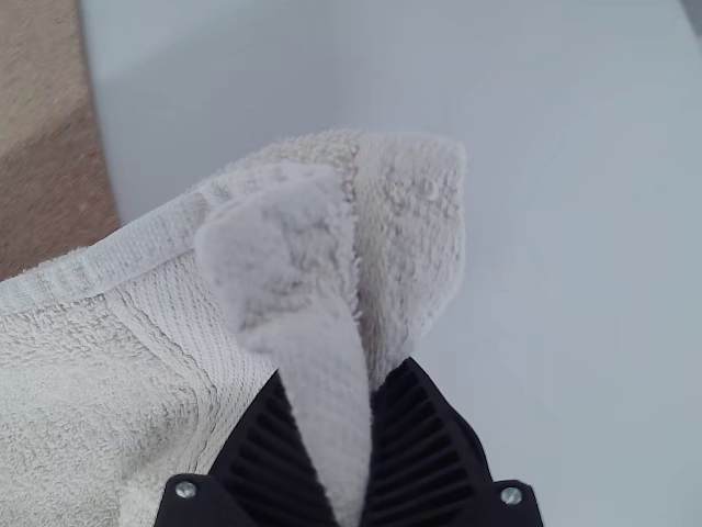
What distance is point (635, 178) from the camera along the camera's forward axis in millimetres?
151

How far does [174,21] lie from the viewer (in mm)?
158

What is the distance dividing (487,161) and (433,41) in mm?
37

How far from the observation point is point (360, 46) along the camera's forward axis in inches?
6.11

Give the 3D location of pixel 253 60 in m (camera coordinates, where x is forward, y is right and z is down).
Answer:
(0.157, -0.029, -0.060)

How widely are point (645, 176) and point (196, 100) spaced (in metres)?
0.129

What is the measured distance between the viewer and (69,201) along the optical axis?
0.162 meters

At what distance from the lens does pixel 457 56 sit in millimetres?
153

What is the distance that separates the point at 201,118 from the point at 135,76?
0.089ft

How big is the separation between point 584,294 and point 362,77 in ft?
0.276

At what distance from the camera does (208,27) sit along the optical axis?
0.517ft

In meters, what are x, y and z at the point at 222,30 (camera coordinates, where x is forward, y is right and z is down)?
(0.157, -0.039, -0.071)

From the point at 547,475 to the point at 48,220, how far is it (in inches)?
6.60

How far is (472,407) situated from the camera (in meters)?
0.159

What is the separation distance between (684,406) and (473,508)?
102mm

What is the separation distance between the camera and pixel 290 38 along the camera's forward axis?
0.156 meters

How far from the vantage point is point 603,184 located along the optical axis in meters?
0.152

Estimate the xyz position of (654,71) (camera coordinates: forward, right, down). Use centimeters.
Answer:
(14.8, 8.7, -6.1)
